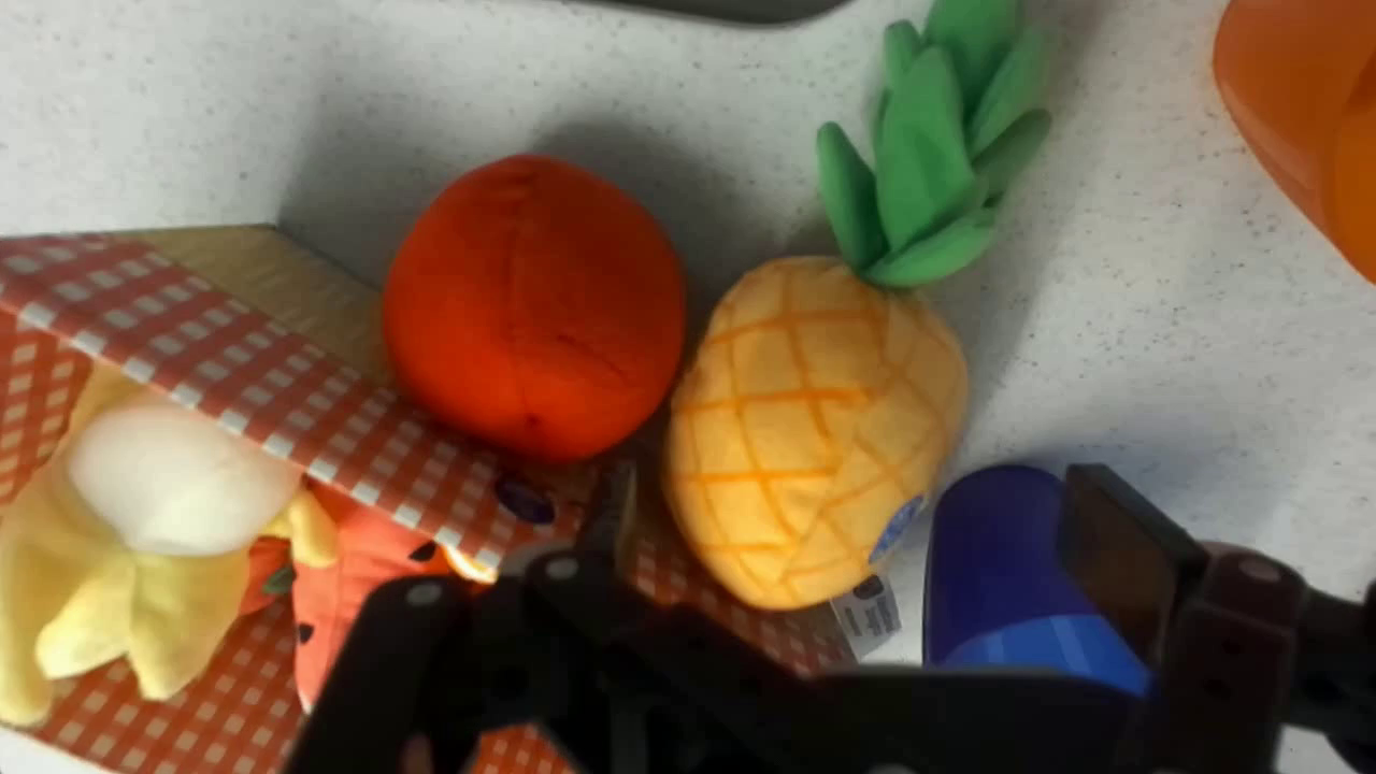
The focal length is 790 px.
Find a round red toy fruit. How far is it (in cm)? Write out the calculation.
Pixel: (533, 306)
Endpoints: (404, 241), (675, 376)
Apparent size = sqrt((675 - 404)**2 + (376 - 241)**2) = 303 px
Real size ~ 7.7 cm
Distance from the camera = focal length * real size / apparent size = 790 * 7.7 / 303 = 20.1 cm
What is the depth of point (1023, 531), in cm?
23.0
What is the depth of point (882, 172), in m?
0.188
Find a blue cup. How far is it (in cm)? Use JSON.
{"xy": [994, 570], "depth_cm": 22.2}
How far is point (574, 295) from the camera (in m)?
0.189
